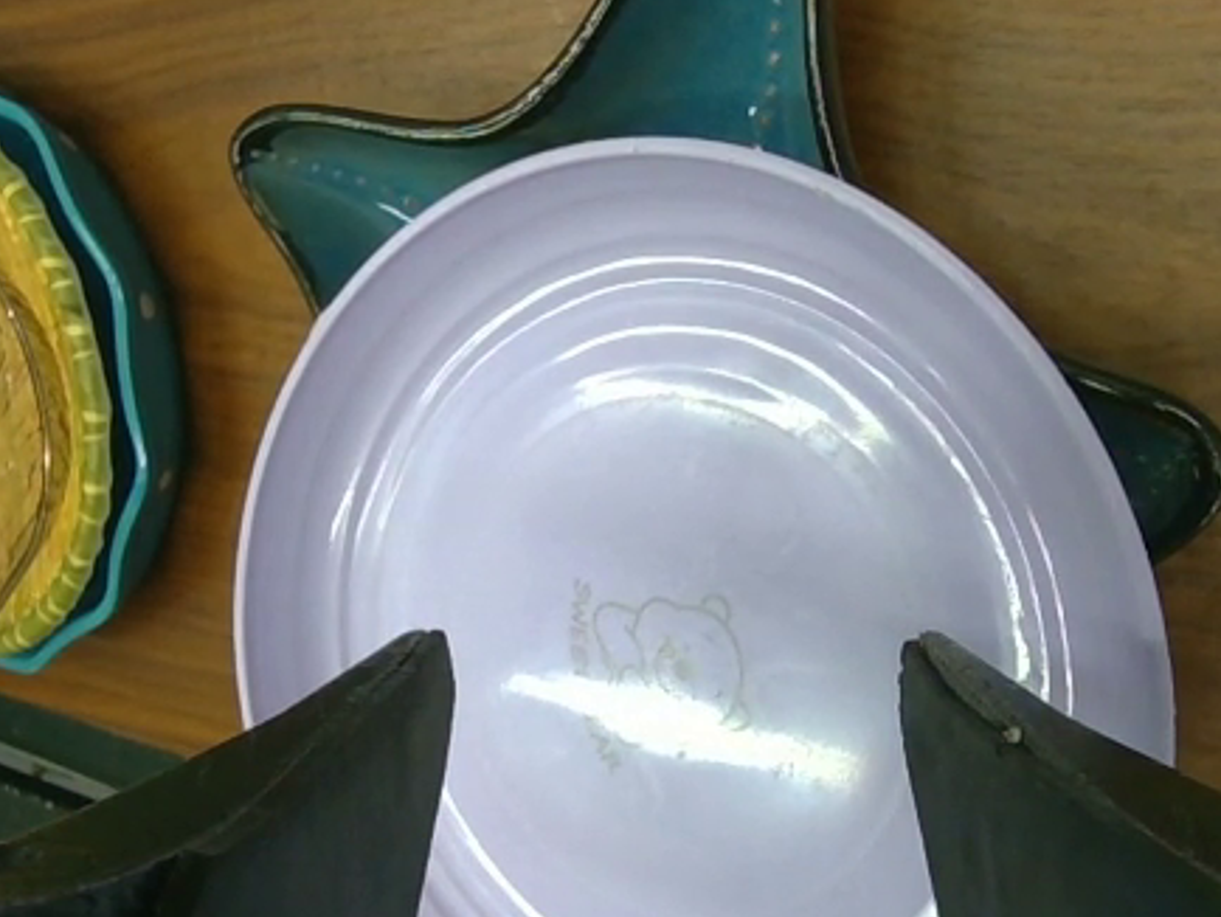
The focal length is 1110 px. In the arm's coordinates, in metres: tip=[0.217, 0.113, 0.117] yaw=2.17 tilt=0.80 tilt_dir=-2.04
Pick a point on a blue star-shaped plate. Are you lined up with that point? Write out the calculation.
Blue star-shaped plate: at (704, 43)
Going straight down, the gripper lands at: (829, 553)
Offset right in the image ~ -0.028 m
Offset up in the image ~ 0.093 m
Image right, in the arm's axes = (cos(yaw), sin(yaw)) = (cos(2.17), sin(2.17)) = (-0.564, 0.826)
Image up, in the arm's axes = (-sin(yaw), cos(yaw)) = (-0.826, -0.564)
Move = offset right * image right + offset up * image up = -0.028 * (-0.564, 0.826) + 0.093 * (-0.826, -0.564) = (-0.061, -0.076) m
Goal = tip + move = (0.217, 0.113) + (-0.061, -0.076) = (0.156, 0.037) m
Length of the move = sqrt((-0.061)**2 + (-0.076)**2) = 0.097 m
Lined up (within 0.02 m)? 0.097 >= 0.02, so no
